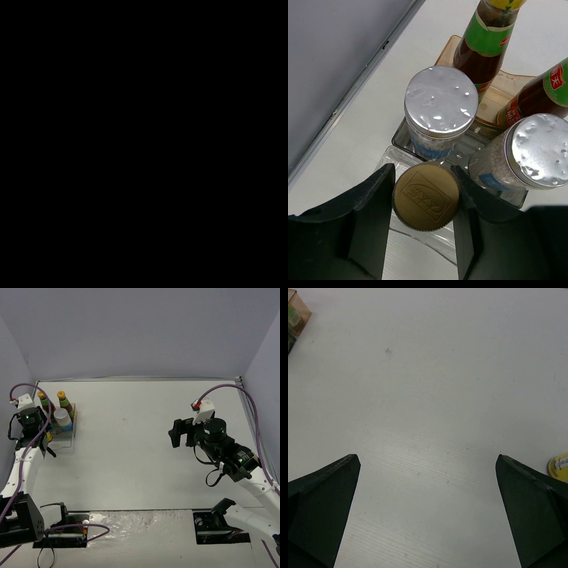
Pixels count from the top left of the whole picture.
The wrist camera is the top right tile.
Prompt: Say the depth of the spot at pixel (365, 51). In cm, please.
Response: The spot at pixel (365, 51) has a depth from the camera of 37.2 centimetres.

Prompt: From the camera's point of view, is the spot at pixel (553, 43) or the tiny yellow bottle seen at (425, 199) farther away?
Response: Of the tiny yellow bottle seen at (425, 199) and the spot at pixel (553, 43), the camera is farther from the spot at pixel (553, 43).

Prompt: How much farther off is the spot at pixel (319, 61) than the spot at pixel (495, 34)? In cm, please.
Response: The distance from the camera to the spot at pixel (319, 61) exceeds that to the spot at pixel (495, 34) by 11.0 centimetres.

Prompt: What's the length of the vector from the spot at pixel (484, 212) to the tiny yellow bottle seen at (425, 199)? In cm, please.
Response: A string stretched from the spot at pixel (484, 212) to the tiny yellow bottle seen at (425, 199) would measure 3.8 centimetres.

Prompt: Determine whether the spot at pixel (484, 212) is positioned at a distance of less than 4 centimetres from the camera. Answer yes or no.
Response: no

